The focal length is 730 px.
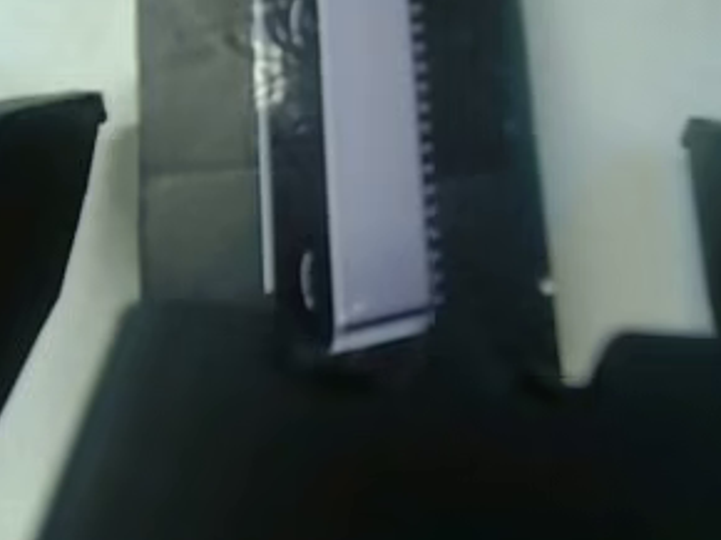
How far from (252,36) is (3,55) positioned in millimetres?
55

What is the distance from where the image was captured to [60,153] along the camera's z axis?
0.337 feet

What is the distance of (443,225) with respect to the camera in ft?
0.326

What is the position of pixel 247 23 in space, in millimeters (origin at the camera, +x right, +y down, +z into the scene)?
(-16, -35, 101)

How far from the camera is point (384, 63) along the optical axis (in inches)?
3.97

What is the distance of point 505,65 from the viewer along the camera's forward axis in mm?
101

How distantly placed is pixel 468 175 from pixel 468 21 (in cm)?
2.3

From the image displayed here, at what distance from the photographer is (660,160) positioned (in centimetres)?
12.6

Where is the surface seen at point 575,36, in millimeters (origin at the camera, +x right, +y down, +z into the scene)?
(39, -42, 127)

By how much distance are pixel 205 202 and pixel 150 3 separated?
30 millimetres

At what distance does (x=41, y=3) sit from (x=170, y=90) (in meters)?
0.047

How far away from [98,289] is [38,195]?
0.032m

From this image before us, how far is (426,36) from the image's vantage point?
3.98 inches

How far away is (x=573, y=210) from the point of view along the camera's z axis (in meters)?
0.126

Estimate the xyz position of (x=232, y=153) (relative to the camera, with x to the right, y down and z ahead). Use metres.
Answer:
(-0.018, -0.016, 0.101)

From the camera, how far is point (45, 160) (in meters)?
0.099

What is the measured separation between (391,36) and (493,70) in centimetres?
1.5

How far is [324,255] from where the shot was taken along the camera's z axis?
9.9 centimetres
